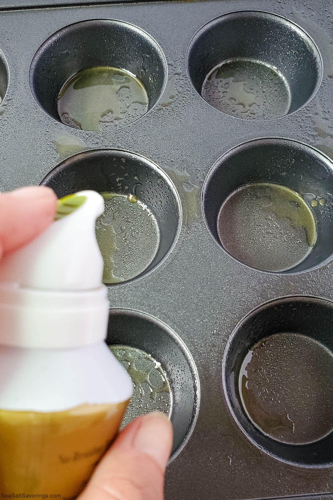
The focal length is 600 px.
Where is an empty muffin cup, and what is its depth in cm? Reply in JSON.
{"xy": [159, 381], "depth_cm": 27.7}
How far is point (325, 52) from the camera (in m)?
0.317
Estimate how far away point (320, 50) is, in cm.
31.7
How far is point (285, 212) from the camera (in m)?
0.314
